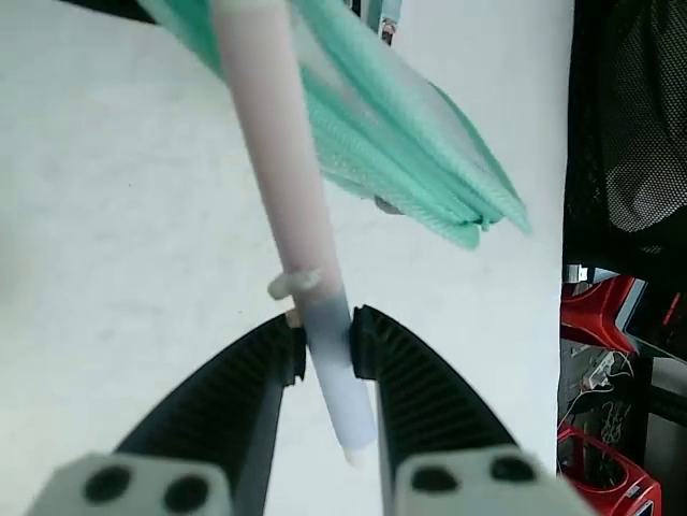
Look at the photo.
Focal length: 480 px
Is the camera more than 24 centimeters away from the spot at (239, 261)? Yes or no?
Answer:
yes
Estimate the camera's range to the spot at (323, 258). Round it.
Answer:
12 centimeters
Could you check if the spot at (68, 151) is closer to the camera than 20 centimeters? Yes or no?
Answer:
no
How much farther away does the spot at (128, 403) sit than the pale pen @ (275, 160)? Round it.
Answer:
18 centimeters
For this image, is the camera closer to the spot at (355, 350) or not, when compared with the spot at (492, 446)? Yes or no?
Answer:
no
What's the distance from my viewpoint to the spot at (160, 42)? Round it.
Answer:
27 centimeters
